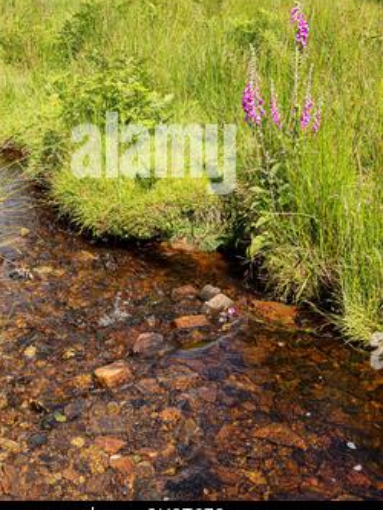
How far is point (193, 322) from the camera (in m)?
4.08
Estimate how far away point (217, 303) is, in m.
4.25
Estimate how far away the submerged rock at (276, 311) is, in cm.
418.8
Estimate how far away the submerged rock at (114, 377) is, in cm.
349.7
